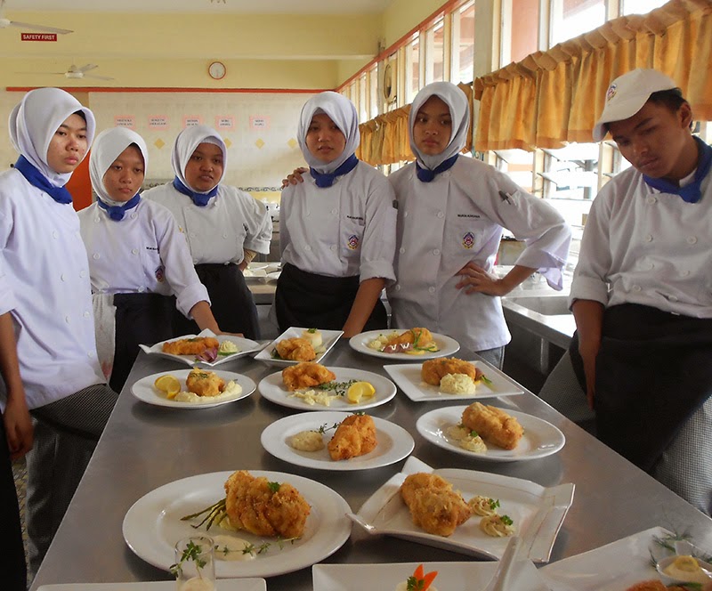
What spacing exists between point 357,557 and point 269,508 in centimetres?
15

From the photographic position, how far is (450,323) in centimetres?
253

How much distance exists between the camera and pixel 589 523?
966 millimetres

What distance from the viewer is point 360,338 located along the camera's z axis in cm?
210

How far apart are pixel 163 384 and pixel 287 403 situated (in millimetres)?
330

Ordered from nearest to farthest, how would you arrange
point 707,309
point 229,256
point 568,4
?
point 707,309, point 229,256, point 568,4

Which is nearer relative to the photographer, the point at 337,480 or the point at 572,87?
the point at 337,480

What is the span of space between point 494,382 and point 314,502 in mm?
759

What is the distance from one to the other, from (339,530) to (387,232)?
1.72 m

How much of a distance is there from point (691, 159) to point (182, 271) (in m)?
1.87

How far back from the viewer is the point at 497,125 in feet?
14.6

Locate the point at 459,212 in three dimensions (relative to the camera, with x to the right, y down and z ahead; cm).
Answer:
(42, -34, 252)

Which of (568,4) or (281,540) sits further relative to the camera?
(568,4)

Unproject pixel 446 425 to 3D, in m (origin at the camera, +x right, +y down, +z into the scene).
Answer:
(0.19, 0.28, 1.34)

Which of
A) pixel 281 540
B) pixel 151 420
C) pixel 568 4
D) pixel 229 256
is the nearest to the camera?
pixel 281 540

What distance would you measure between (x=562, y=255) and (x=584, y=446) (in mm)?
1429

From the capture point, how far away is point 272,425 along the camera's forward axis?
4.30 feet

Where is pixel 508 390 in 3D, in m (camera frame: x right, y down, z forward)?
(0.38, 0.24, 1.55)

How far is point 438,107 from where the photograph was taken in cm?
249

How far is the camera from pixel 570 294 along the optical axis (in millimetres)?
2178

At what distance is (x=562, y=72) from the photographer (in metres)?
3.68

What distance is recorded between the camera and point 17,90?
9531mm
